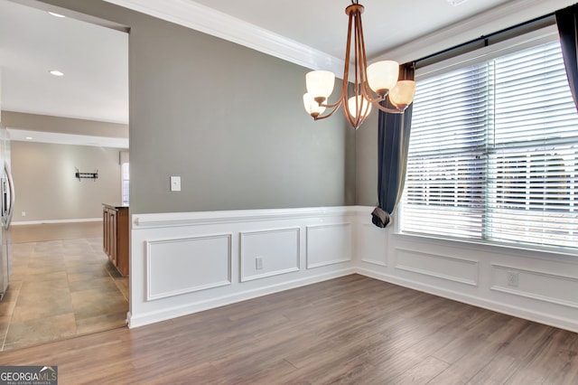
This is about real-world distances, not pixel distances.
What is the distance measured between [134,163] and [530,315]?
3.69 m

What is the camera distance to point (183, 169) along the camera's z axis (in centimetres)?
281

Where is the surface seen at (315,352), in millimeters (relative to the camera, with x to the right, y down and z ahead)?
(189, 1136, 2180)

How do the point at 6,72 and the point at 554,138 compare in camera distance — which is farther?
the point at 6,72

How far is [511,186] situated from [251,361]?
2721 millimetres

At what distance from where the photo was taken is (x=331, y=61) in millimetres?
3891

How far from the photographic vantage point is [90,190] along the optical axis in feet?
33.0

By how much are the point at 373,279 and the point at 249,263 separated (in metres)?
1.69

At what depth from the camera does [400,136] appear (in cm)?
357

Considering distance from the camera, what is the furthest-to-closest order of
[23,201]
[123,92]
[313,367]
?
[23,201] → [123,92] → [313,367]

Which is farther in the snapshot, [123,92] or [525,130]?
[123,92]

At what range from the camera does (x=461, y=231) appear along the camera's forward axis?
323 centimetres

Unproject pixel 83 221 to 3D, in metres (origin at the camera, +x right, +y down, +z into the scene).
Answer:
(-6.61, 0.94, 9.90)

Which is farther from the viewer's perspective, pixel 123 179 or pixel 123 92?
pixel 123 179

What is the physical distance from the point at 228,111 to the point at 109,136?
5.19m

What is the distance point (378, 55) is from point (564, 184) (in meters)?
2.41

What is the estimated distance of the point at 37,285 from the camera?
143 inches

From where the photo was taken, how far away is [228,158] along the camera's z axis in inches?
121

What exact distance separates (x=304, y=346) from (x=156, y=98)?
2349 mm

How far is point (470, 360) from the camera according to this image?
6.89 feet

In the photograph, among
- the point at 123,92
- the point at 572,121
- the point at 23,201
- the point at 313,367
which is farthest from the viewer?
the point at 23,201

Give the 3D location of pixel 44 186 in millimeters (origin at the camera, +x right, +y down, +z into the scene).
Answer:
(-7480, -180, 9414)

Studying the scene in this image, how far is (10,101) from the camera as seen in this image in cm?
538
